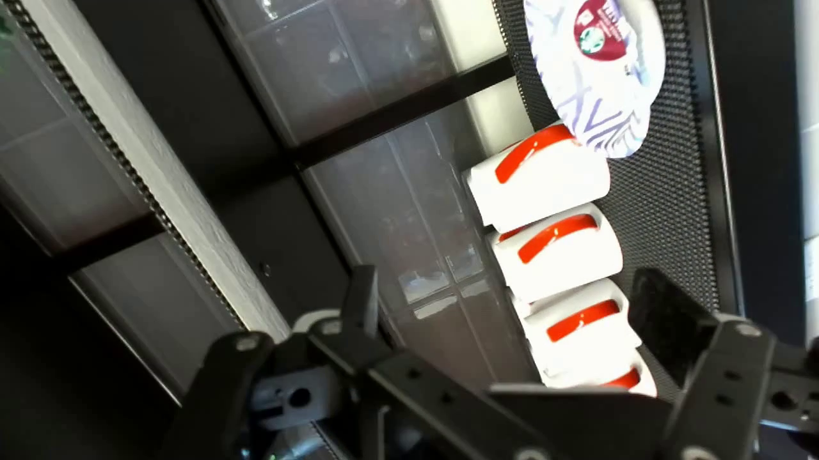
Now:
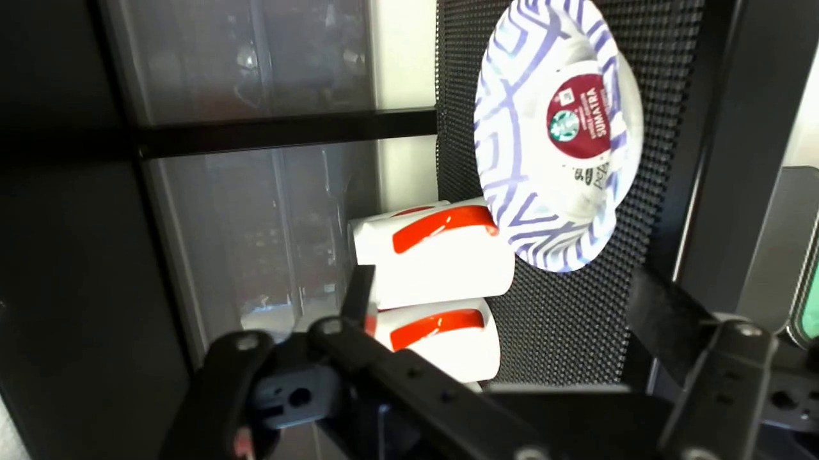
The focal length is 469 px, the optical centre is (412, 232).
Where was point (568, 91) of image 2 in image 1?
[586, 12]
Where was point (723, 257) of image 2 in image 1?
[764, 99]
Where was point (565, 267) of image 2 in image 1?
[628, 149]
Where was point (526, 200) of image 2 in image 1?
[594, 106]
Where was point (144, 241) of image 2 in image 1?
[318, 230]
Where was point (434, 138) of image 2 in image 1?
[513, 79]
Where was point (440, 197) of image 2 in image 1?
[535, 128]
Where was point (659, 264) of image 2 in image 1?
[707, 123]
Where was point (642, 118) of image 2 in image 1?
[656, 9]
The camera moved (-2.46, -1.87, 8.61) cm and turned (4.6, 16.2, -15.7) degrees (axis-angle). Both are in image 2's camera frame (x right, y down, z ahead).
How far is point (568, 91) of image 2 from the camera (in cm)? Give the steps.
In image 1: (586, 12)
Lens distortion: small
With the camera's turn undone = (586, 12) rotated by (-4.6, -16.2, 15.7) degrees = (487, 102)
Disparity in x = 487 − 568 = -81 px
Pixels from centre = 487 − 412 = 75 px
Depth = (focal length × move right − pixels from centre × move ahead) ÷ disparity = (469 × (-2.46) − 75 × 8.61) ÷ (-81) = (-1153.74 − 645.75) ÷ (-81) = -1799.49 ÷ (-81) = 22.2 cm
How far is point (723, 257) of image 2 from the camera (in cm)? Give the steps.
In image 1: (764, 99)
Lens distortion: small
With the camera's turn undone = (764, 99) rotated by (-4.6, -16.2, 15.7) degrees = (601, 223)
Disparity in x = 601 − 723 = -122 px
Pixels from centre = 601 − 412 = 189 px
Depth = (focal length × move right − pixels from centre × move ahead) ÷ disparity = (469 × (-2.46) − 189 × 8.61) ÷ (-122) = (-1153.74 − 1627.29) ÷ (-122) = -2781.03 ÷ (-122) = 22.8 cm
